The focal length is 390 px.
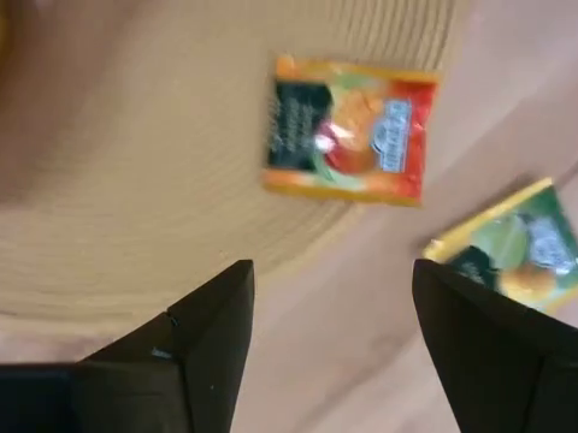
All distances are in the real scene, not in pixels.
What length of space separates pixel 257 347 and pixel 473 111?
0.163 meters

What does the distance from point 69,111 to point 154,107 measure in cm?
4.0

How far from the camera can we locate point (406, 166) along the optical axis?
183mm

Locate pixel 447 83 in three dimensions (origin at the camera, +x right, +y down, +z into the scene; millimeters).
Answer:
(80, -67, 193)

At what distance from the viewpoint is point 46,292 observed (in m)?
0.196

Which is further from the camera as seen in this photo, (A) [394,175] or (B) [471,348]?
(A) [394,175]

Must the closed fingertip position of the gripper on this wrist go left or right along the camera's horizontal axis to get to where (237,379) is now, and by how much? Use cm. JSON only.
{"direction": "left", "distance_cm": 2.7}

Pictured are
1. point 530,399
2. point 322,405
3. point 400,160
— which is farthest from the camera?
point 322,405

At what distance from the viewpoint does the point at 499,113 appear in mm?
195

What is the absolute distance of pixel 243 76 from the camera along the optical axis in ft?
0.625

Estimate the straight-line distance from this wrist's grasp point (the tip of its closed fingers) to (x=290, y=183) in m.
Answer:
0.091

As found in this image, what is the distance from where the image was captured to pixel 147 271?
7.73 inches

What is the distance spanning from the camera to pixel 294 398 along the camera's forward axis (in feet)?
0.665

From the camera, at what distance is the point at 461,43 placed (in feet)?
0.630

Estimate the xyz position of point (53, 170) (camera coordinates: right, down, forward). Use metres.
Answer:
(-0.113, -0.022, 0.191)

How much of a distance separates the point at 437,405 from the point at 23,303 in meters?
0.217

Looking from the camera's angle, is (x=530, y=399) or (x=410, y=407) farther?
(x=410, y=407)

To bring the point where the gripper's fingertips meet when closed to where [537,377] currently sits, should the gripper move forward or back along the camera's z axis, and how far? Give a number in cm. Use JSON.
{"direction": "back", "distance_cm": 5.0}

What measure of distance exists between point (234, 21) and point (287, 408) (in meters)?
0.195

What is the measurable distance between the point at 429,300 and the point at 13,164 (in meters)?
0.196

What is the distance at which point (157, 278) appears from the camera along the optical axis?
0.197 metres

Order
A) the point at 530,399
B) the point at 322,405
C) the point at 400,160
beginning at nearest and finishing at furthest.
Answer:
1. the point at 530,399
2. the point at 400,160
3. the point at 322,405

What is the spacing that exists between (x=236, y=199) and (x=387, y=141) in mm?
77

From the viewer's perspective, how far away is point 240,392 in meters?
0.202

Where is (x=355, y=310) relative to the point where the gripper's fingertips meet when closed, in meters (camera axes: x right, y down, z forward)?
(0.020, 0.030, 0.092)

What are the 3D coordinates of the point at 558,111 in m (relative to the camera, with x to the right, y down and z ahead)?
(0.139, -0.054, 0.196)

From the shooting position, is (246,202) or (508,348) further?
(246,202)
